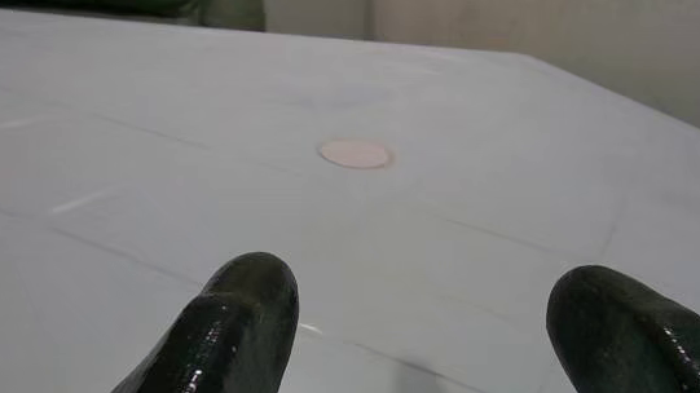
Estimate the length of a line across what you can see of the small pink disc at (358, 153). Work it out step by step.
Physical span ≈ 5.8 cm
Opposite edges: (318, 153), (392, 153)
Span in the image = 392 − 318 = 74 px
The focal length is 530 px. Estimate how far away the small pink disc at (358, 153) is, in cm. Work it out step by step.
Depth = focal length × physical span ÷ span in the image = 530 × 5.8 ÷ 74 = 41.5 cm
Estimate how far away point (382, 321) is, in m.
0.235
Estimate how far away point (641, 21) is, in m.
0.845
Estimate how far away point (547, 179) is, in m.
0.415
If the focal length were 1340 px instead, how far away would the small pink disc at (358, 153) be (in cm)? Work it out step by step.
Depth = focal length × physical span ÷ span in the image = 1340 × 5.8 ÷ 74 = 105.0 cm
